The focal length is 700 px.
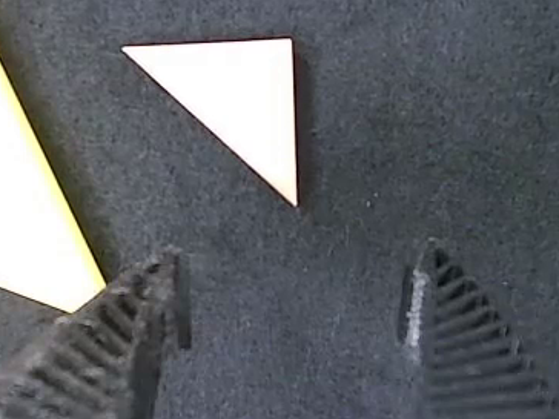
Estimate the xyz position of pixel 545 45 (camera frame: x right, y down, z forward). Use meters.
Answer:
(0.058, -0.036, 0.155)

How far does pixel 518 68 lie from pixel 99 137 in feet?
0.307

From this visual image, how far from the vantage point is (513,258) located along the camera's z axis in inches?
6.37

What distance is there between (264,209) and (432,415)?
7.3cm

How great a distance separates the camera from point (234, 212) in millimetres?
157

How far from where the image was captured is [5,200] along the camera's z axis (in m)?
0.150

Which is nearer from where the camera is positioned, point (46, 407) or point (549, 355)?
point (46, 407)

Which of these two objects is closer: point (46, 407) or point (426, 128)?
point (46, 407)

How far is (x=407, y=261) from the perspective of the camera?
0.161 m

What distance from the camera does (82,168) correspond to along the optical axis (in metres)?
0.153

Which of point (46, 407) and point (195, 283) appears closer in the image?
point (46, 407)

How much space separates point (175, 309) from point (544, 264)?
0.292ft

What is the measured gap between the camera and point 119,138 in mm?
153

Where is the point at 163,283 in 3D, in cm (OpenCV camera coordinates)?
(-1.9, 1.2, 11.6)

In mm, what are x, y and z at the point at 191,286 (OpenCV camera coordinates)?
(-20, 18, 159)

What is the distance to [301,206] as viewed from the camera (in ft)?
0.516

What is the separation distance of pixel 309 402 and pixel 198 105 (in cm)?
7.3

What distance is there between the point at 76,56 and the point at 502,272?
0.352ft

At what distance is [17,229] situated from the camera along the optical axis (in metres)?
0.151

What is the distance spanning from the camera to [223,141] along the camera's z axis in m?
0.153

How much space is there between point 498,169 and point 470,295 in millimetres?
53
